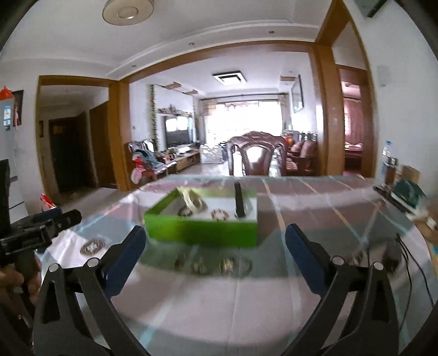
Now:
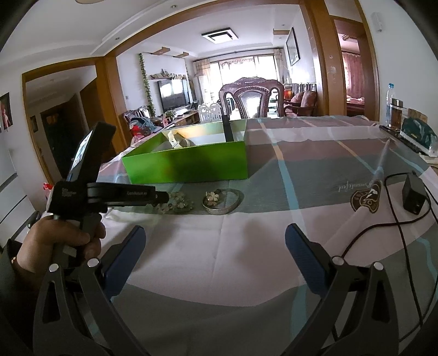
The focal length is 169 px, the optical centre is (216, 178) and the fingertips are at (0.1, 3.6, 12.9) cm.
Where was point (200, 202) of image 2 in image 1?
[216, 267]
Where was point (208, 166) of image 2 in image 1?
[222, 236]
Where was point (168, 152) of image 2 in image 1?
[188, 219]
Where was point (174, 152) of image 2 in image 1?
[193, 221]
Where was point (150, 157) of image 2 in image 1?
[170, 219]
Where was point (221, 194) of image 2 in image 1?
[234, 262]
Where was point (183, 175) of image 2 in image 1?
[199, 239]
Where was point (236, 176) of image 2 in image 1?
[246, 245]
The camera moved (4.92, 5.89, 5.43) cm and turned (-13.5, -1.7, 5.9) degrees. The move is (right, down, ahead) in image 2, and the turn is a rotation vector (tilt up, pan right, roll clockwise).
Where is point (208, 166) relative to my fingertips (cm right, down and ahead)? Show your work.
Match in image 1: (222, 236)
Lens distortion: too large to triangulate
Estimated depth: about 30.7 cm
Right of the camera: about -1.6 cm
Down from the camera: about -2.1 cm
From the fingertips = (right, down, depth) - fingertips = (-1.6, -2.1, 30.7) - (0.1, 3.6, 12.9) = (-1.7, -5.7, 17.8) cm
Between the fingers? no
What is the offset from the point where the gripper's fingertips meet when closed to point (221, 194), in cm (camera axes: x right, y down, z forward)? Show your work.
Match in image 1: (234, 262)
Lens distortion: too large to triangulate
Estimated depth: about 28.0 cm
Right of the camera: about 0.7 cm
Down from the camera: about 2.8 cm
From the fingertips = (right, down, depth) - fingertips = (0.7, 2.8, 28.0) - (0.1, 3.6, 12.9) = (0.6, -0.8, 15.1) cm
Between the fingers? no
